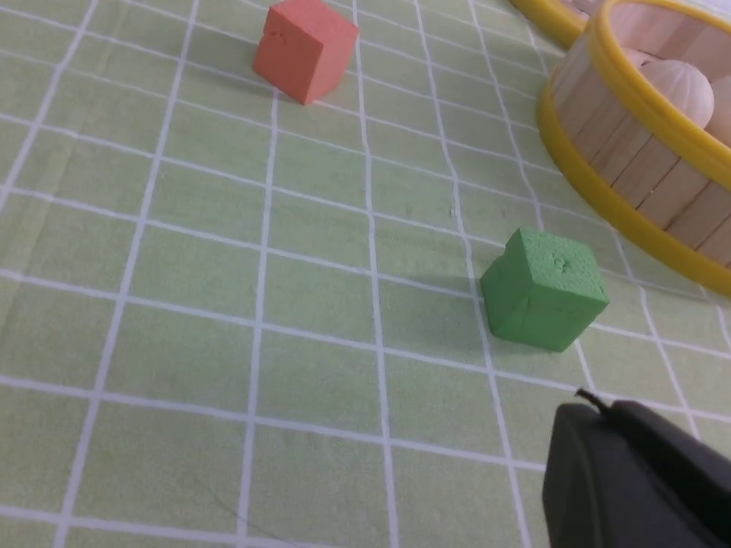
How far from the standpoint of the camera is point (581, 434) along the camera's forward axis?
0.103 m

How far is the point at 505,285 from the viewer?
291 mm

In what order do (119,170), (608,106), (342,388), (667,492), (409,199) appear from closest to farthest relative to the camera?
(667,492), (342,388), (119,170), (409,199), (608,106)

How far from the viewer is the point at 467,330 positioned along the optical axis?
0.948ft

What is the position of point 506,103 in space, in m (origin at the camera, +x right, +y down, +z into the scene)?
(0.089, -0.109, 0.444)

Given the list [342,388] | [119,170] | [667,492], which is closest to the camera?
[667,492]

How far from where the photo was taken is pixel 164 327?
232mm

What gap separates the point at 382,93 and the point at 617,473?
32.9 cm

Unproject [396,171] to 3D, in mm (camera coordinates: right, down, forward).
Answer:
(15, -51, 345)

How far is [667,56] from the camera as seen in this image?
52.0 centimetres

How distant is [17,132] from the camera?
0.266 m

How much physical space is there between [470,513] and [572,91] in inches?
10.77

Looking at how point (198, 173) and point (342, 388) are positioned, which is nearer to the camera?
point (342, 388)

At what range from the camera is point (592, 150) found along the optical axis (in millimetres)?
394

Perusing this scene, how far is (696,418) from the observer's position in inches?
12.11

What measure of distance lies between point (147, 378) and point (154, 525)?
0.048m

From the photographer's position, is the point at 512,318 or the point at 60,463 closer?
the point at 60,463

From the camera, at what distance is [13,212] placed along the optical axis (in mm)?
240

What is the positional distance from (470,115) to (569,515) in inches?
13.44

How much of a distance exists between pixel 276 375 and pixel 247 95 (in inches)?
6.54

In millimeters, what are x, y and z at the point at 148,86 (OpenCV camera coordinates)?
(-101, -87, 317)

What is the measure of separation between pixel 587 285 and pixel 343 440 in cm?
12.2

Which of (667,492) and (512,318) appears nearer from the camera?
(667,492)
